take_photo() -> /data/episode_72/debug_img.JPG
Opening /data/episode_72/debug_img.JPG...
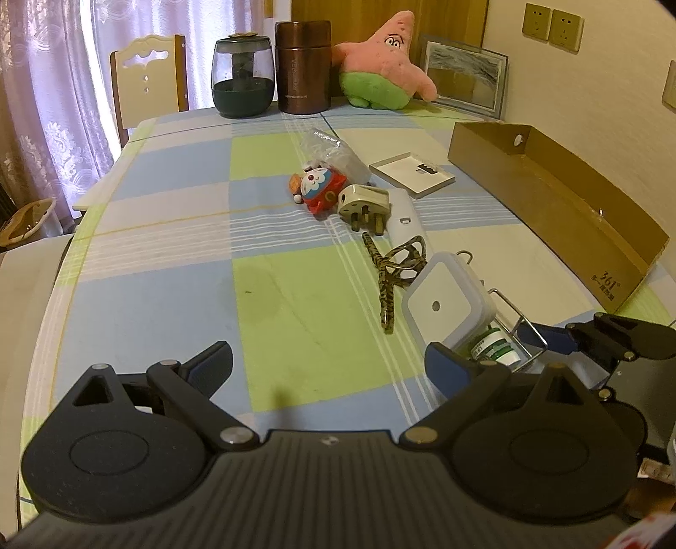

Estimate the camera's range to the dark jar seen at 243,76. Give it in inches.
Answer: It's 19 in away.
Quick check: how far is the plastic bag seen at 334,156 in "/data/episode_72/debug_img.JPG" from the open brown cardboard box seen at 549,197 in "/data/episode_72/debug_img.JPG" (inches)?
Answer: The distance is about 10 in.
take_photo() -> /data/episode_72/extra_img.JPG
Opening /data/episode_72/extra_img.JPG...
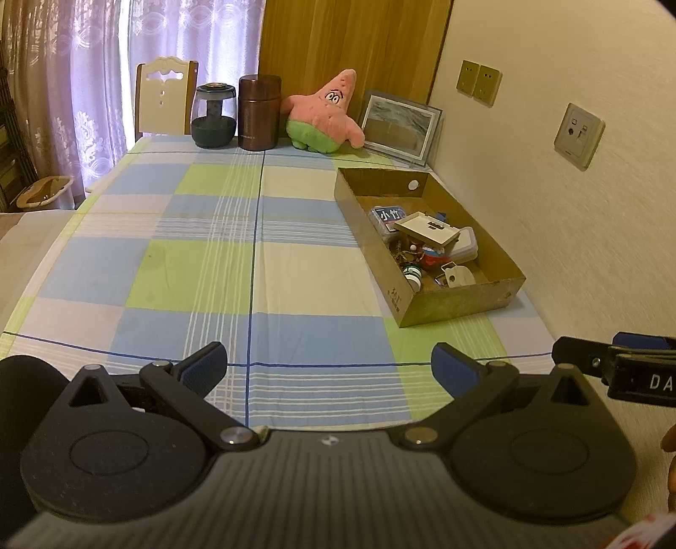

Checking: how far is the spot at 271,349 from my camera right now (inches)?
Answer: 14 in, roughly.
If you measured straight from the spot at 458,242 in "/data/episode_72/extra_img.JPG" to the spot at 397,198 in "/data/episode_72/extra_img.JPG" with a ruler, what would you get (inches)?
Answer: Estimated: 8 in.
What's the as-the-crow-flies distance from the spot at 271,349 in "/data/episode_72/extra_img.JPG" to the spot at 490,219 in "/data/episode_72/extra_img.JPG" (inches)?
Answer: They're about 20 in apart.
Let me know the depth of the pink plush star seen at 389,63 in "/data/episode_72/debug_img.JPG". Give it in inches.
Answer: It's 20 in away.
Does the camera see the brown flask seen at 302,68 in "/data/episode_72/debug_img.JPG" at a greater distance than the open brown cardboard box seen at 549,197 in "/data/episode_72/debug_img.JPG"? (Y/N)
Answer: Y
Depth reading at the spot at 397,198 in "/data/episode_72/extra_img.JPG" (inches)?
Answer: The depth is 26 in.
